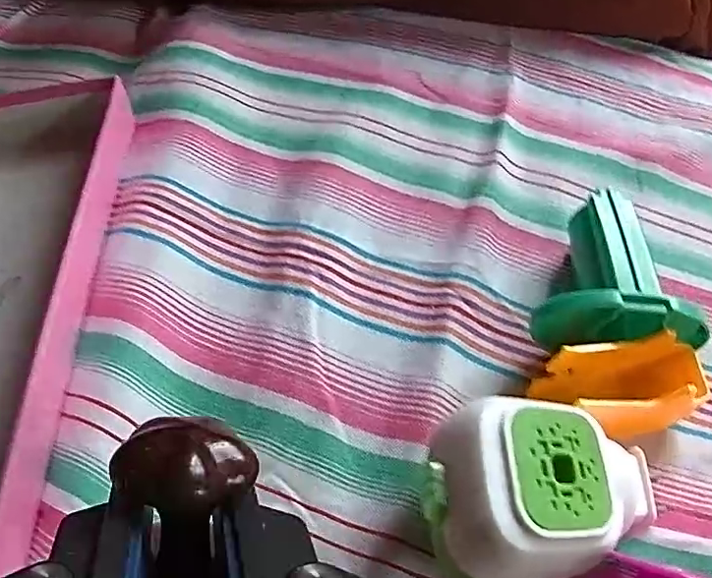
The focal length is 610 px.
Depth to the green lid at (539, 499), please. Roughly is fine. roughly 14 cm
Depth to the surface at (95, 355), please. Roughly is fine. roughly 20 cm
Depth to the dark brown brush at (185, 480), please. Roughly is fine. roughly 10 cm
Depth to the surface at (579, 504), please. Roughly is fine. roughly 15 cm
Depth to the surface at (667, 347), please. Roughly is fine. roughly 20 cm
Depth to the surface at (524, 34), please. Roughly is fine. roughly 35 cm
